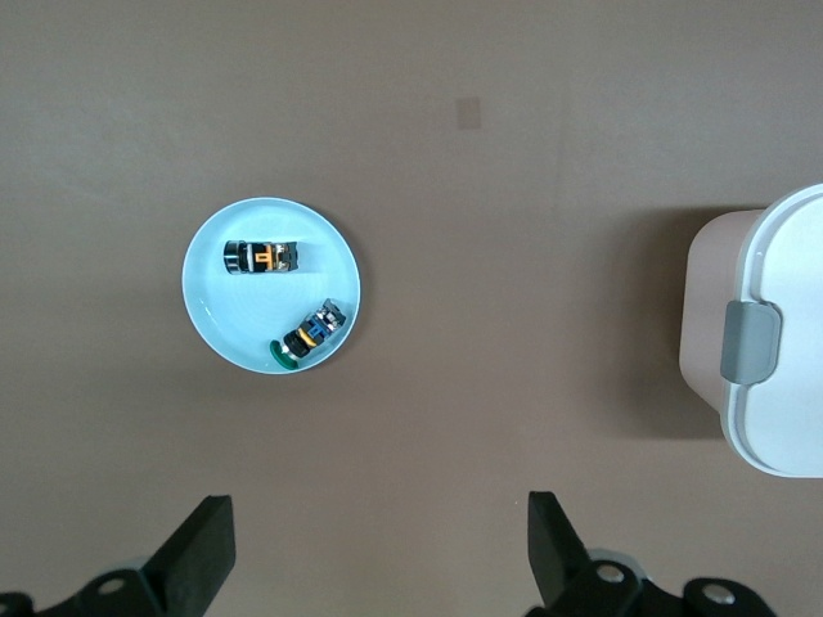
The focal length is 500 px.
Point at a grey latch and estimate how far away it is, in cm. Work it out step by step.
Pixel: (751, 343)
Edge pixels: (747, 386), (756, 300)
Size in pixels = sqrt((756 - 747)^2 + (386 - 300)^2) = 86 px
True size: about 6.7 cm
Distance from the camera = focal length * true size / size in pixels = 500 * 6.7 / 86 = 39.0 cm
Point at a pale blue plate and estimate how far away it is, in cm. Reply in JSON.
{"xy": [220, 289], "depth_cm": 53.1}
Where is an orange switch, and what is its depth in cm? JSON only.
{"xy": [262, 257], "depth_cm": 48.9}
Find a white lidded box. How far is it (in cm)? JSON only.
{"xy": [785, 424], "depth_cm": 39.0}
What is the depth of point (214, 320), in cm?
53.6
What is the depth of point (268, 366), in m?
0.536
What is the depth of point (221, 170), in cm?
50.9
